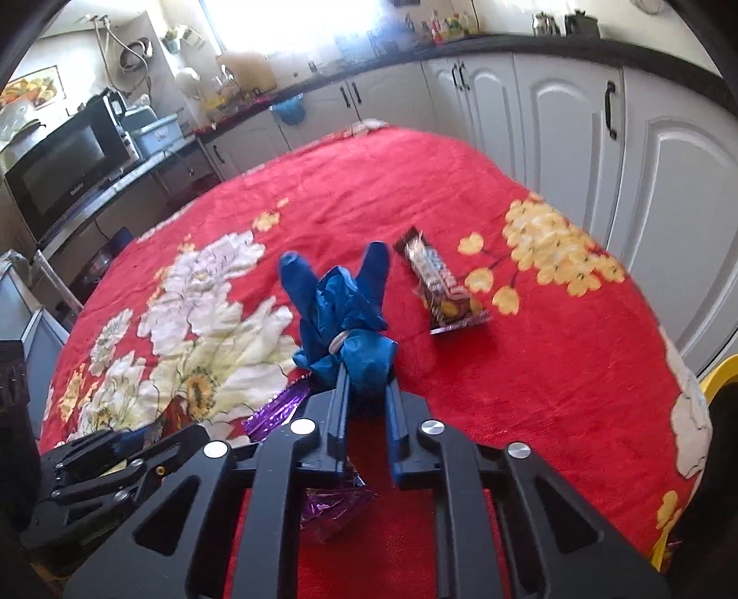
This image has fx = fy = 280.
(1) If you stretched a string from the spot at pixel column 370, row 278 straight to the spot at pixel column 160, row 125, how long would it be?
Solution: Best guess: 1.523 metres.
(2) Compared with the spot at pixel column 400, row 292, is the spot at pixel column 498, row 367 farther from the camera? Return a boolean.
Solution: False
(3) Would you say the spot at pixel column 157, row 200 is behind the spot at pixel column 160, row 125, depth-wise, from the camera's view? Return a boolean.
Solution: True
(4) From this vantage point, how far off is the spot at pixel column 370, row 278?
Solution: Around 0.139 metres.
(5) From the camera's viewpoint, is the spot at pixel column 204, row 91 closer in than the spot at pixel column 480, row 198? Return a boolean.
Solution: False
